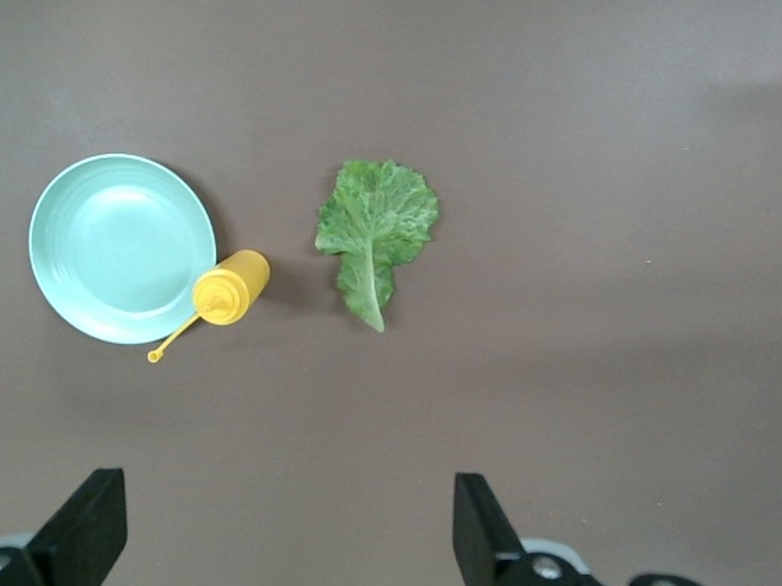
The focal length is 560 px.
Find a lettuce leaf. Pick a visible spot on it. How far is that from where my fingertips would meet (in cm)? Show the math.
Where the fingertips would meet: at (294, 485), depth ≈ 16.4 cm
Lettuce leaf: at (376, 228), depth ≈ 57.2 cm
Forward = object depth − fingertip depth = 57.2 − 16.4 = 40.8 cm
Right of the fingertips ≈ 5.6 cm
Down from the fingertips ≈ -11.3 cm
Straight-line distance = √(forward² + right² + down²) = √(40.8² + 5.6² + (-11.3)²) = 42.7 cm
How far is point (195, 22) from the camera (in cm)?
56.0
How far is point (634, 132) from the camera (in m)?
0.561
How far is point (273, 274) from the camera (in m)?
0.607
